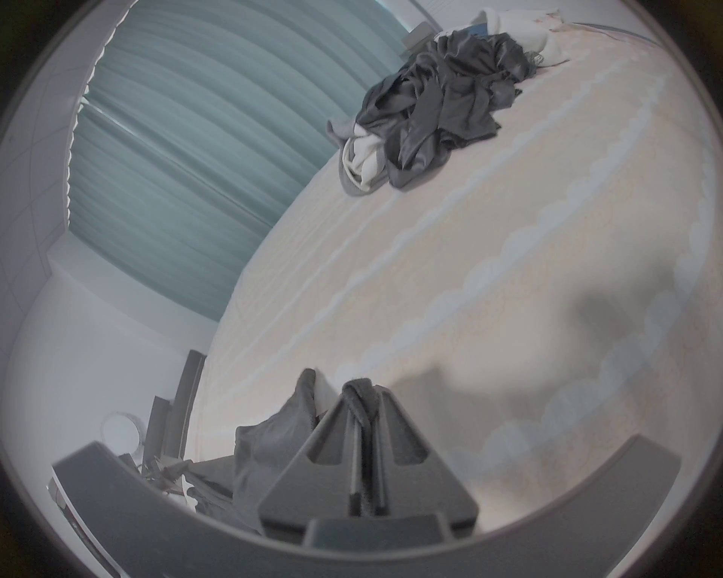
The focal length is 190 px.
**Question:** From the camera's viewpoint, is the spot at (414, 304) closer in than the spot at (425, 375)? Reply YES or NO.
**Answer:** NO.

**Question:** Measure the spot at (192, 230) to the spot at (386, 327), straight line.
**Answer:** 1.952 metres.

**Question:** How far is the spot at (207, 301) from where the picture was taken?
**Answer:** 1.855 metres.

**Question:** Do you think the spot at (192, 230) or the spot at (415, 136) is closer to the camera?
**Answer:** The spot at (415, 136).

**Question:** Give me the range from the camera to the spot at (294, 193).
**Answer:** 1.318 metres.

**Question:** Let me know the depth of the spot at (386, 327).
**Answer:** 0.135 metres.

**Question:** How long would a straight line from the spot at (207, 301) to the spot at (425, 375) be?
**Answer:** 2.498 metres.

